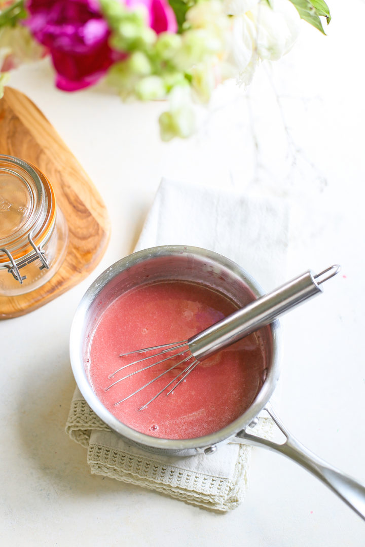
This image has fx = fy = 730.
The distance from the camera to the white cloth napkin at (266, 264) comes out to 0.650 m.
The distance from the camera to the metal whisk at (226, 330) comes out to 0.551 m.
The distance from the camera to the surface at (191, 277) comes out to 0.617 m.
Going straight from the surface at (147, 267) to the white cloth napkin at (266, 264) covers 0.115 m.
